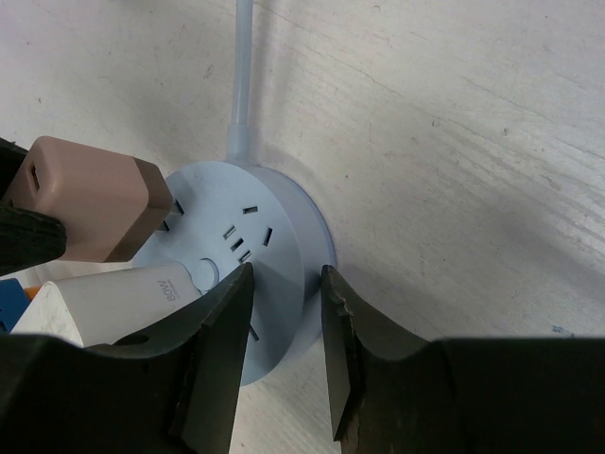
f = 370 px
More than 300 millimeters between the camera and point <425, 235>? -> No.
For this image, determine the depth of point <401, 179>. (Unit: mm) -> 148 millimeters.
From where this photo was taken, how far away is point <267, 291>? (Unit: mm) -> 148 millimeters.
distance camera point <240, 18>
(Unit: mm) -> 182 millimeters.
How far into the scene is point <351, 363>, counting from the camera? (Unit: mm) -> 64 millimeters.
